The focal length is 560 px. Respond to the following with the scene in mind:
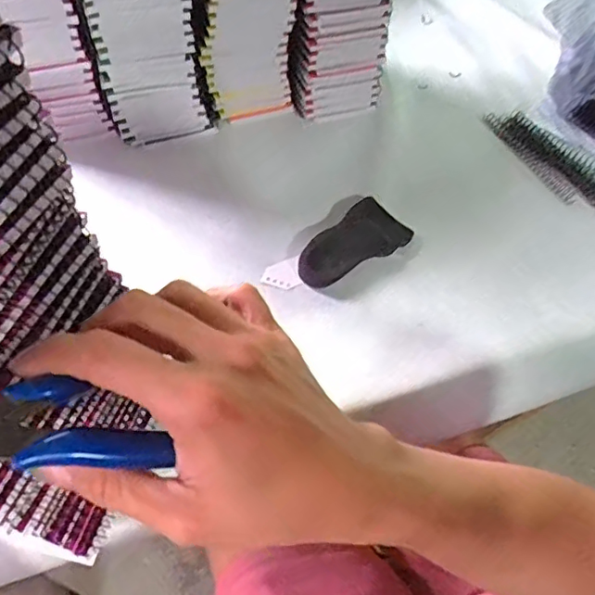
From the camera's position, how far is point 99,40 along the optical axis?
19.13 inches

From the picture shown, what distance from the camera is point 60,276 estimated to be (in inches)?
9.81

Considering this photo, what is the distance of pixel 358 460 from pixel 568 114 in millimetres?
587

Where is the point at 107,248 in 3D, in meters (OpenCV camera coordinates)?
(-0.168, -0.043, 0.492)

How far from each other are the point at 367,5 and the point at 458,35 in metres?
0.216

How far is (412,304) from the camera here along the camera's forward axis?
47.0 cm

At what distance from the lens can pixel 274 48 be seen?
567 millimetres

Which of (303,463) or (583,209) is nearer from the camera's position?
(303,463)

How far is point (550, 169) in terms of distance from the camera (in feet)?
1.935

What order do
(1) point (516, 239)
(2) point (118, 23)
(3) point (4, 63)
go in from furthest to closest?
(1) point (516, 239)
(2) point (118, 23)
(3) point (4, 63)

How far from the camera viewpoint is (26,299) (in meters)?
0.231

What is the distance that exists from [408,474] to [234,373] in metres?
0.085

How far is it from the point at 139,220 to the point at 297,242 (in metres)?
0.148

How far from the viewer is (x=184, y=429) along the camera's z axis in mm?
183

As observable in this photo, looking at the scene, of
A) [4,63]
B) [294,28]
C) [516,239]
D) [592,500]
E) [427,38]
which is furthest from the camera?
[427,38]

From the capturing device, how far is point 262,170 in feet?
1.877

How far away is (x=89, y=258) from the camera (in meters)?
0.267

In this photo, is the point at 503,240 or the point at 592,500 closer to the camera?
the point at 592,500

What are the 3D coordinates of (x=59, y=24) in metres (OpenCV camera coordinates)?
(-0.208, -0.238, 0.484)

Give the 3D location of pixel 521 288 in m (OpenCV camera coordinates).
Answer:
(0.285, -0.011, 0.711)

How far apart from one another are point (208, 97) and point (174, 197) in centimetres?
11.6

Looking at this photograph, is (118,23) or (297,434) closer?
(297,434)

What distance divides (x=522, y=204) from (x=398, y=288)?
0.825ft
